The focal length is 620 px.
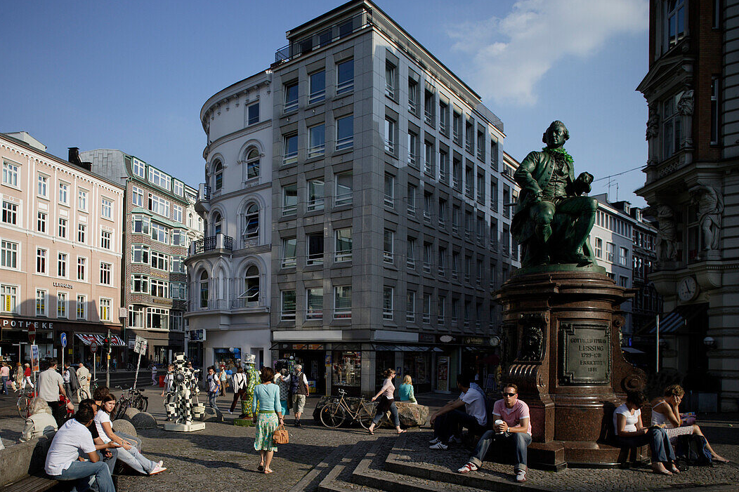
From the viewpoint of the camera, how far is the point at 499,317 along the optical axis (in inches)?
1933

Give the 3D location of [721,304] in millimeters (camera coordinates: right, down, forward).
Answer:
(12669, 2095, 22364)

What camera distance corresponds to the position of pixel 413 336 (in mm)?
35630

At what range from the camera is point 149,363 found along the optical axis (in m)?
61.1

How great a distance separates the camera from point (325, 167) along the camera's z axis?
113ft

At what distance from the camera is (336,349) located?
108ft

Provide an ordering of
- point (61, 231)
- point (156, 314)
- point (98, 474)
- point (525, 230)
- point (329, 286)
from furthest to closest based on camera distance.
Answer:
point (156, 314)
point (61, 231)
point (329, 286)
point (525, 230)
point (98, 474)

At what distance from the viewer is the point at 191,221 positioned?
7302 cm

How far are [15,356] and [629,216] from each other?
65.6m

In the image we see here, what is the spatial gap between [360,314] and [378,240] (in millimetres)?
4084

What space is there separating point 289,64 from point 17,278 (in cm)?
2605

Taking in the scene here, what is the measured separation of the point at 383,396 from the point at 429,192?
2422 cm

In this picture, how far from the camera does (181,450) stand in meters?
13.2

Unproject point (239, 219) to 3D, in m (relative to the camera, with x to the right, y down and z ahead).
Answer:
(-8.15, -1.67, 38.74)

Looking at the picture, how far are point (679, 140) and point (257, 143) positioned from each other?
928 inches

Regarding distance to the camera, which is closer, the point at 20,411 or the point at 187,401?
the point at 187,401

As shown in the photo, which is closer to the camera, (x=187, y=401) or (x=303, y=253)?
(x=187, y=401)

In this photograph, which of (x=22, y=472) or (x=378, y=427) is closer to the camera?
(x=22, y=472)

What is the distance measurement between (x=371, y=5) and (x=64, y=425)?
3174 cm

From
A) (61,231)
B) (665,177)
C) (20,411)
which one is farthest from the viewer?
(61,231)

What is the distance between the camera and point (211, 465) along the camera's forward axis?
11568 millimetres

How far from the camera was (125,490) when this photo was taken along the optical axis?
9.57 metres

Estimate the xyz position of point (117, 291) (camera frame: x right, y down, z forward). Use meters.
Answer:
(-23.32, 4.22, 57.32)
